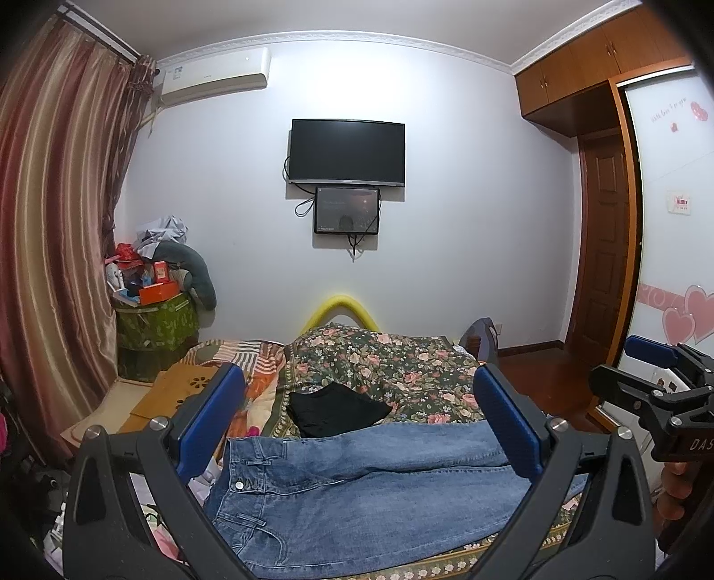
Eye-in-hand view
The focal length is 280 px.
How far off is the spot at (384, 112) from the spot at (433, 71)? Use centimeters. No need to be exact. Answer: ~58 centimeters
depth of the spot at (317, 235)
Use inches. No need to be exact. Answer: ~68 inches
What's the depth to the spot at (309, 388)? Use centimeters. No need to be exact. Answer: ~81 centimeters
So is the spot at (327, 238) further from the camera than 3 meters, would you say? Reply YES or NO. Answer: NO
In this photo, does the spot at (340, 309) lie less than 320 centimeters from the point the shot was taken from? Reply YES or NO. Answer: YES
